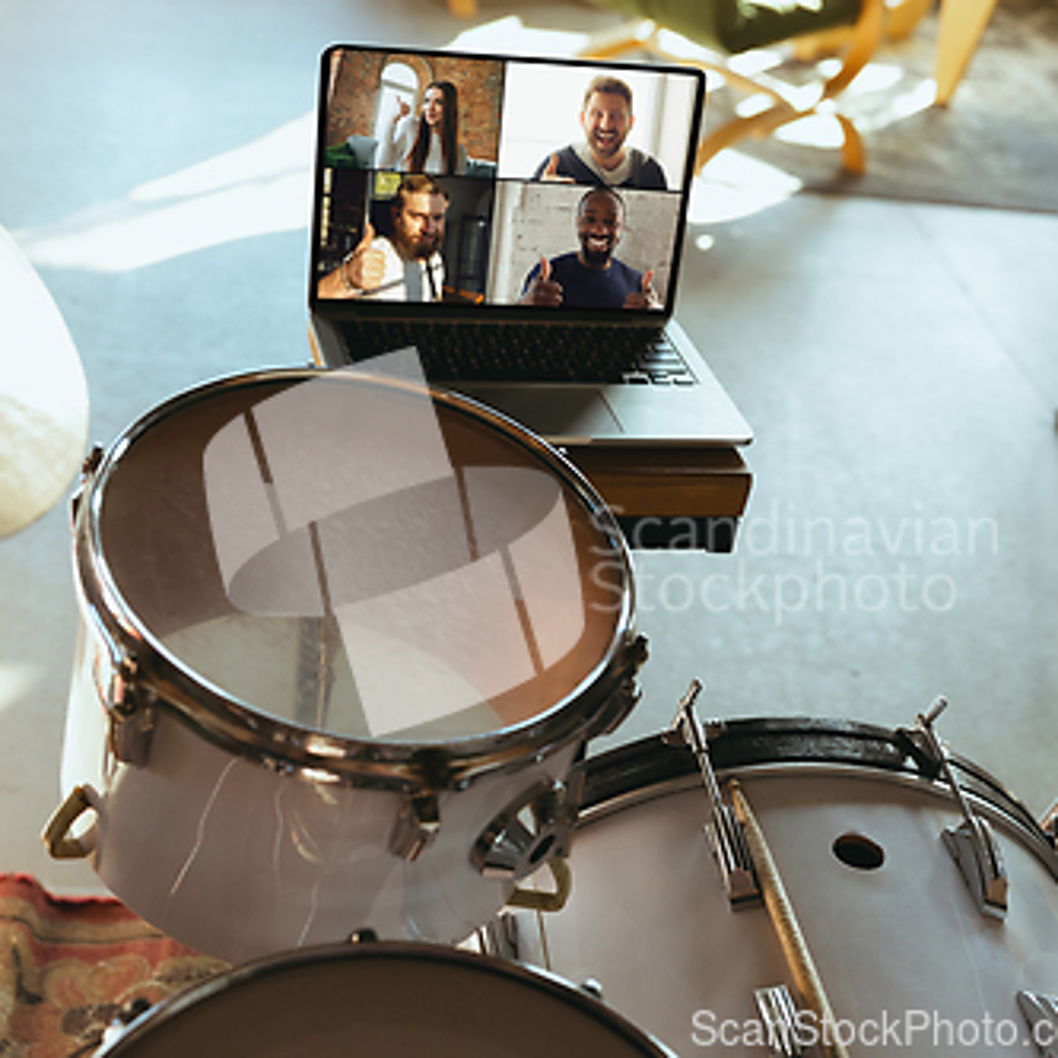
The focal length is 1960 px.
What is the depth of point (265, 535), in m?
1.24
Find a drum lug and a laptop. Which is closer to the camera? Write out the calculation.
Drum lug: pixel (716, 808), depth ~ 121.6 cm
Laptop: pixel (516, 236), depth ~ 161.7 cm
Compare the depths: 121.6 < 161.7
Closer to the camera: drum lug
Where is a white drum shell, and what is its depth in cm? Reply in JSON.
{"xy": [843, 916], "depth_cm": 118.0}
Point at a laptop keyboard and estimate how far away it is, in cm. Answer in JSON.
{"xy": [525, 351], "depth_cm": 160.4}
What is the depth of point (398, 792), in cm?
102.5
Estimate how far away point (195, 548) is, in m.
1.21
